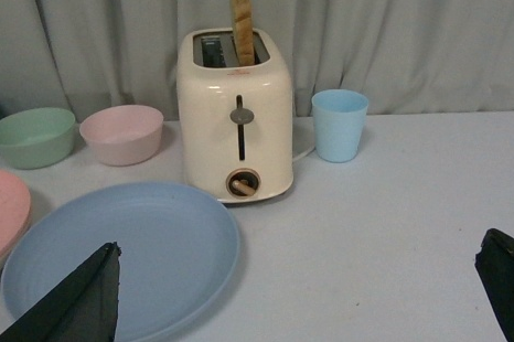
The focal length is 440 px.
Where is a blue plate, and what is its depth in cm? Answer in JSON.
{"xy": [177, 237], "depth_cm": 47.9}
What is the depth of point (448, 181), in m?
0.575
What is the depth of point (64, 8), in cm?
61.0
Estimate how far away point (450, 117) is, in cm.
72.8
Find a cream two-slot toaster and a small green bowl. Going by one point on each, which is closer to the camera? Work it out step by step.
Cream two-slot toaster: pixel (236, 110), depth ≈ 45.3 cm
Small green bowl: pixel (30, 147), depth ≈ 58.9 cm
Compare the depths: 45.3 < 58.9
Closer to the camera: cream two-slot toaster
